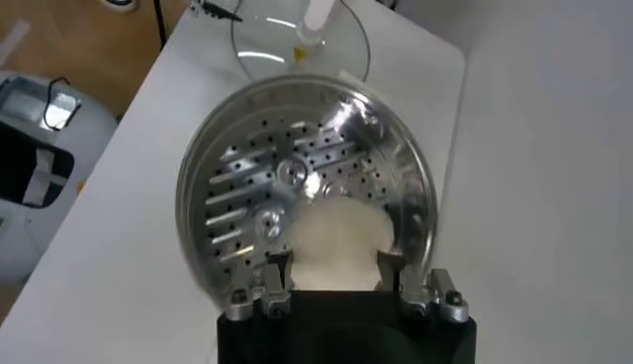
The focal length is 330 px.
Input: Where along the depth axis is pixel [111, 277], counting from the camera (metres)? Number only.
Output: 0.463
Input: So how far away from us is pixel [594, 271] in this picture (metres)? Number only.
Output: 0.363
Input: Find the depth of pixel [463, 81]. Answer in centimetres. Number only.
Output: 78.1
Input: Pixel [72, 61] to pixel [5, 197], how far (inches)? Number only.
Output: 24.8
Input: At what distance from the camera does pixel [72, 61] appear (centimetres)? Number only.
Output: 122.5
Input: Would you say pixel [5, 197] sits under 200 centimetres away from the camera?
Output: yes
